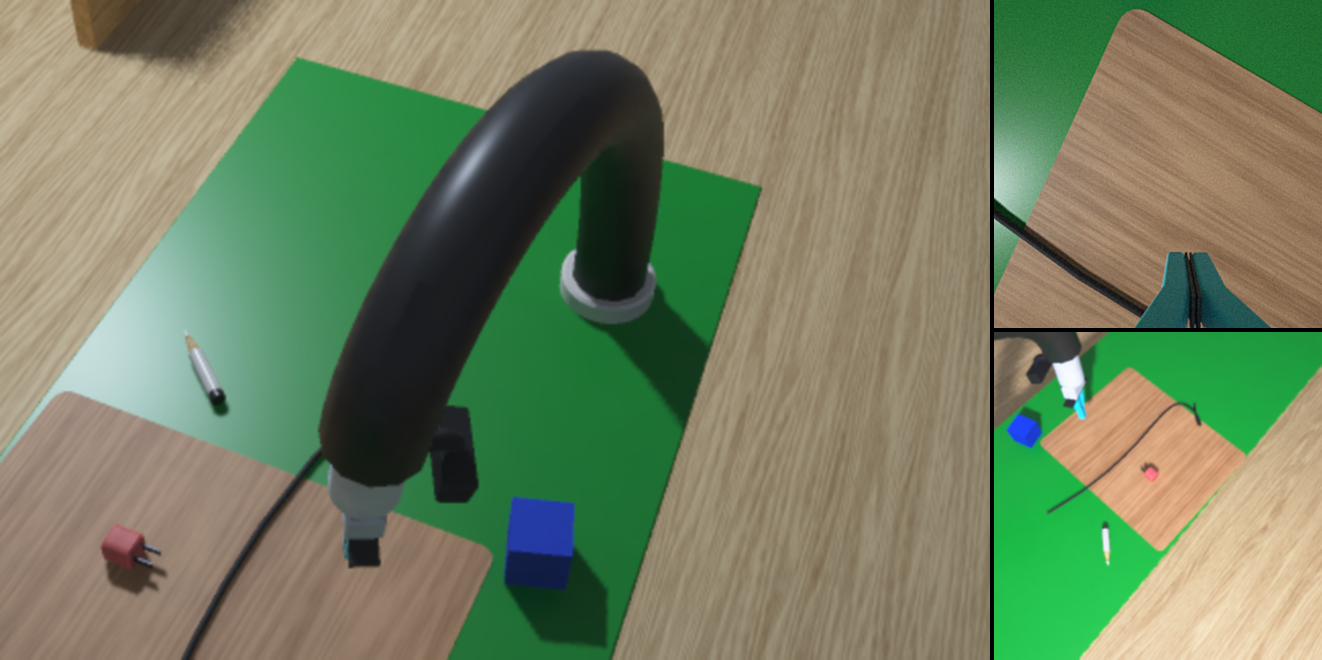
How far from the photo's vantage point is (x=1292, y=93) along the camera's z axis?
18.5 cm

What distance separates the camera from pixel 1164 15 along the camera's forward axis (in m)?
0.189

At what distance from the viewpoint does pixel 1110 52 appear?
198 mm

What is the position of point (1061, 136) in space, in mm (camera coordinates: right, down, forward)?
(-65, -18, 216)

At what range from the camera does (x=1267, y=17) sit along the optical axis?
0.590 ft

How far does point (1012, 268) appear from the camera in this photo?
0.802 feet

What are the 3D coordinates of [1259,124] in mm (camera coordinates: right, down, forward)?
(62, -24, 191)

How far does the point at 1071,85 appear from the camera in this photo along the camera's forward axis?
208mm

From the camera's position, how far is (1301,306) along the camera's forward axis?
0.210 metres

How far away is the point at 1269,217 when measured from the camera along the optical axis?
201 mm

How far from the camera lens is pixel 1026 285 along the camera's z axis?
0.806ft

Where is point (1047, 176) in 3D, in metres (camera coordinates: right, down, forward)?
(-0.078, 0.009, 0.223)
